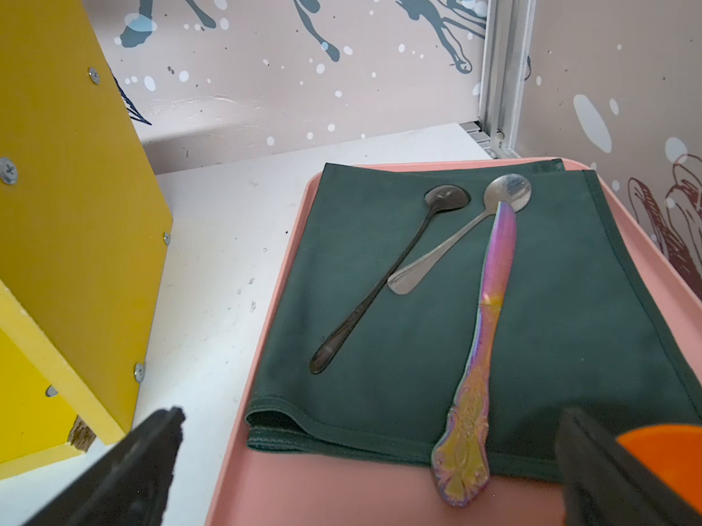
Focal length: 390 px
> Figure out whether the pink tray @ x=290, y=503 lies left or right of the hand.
left
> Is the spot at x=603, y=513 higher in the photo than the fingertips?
no
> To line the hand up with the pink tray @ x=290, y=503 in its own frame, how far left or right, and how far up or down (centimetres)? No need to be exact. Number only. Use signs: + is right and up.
(-3, -11)
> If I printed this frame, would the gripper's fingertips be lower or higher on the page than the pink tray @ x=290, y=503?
higher
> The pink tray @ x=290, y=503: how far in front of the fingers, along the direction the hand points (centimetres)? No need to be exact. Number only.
4
